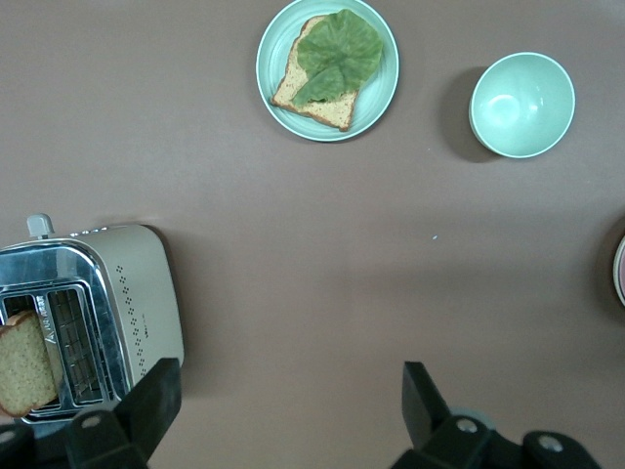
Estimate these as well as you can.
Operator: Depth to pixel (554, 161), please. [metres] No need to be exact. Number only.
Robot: 0.56
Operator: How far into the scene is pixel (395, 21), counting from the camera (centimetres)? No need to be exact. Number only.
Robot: 54
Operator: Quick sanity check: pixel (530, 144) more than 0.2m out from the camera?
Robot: Yep.
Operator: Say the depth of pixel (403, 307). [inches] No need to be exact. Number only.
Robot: 23
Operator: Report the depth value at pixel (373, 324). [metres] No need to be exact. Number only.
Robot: 0.60
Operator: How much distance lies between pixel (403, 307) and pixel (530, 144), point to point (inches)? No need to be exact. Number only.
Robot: 12
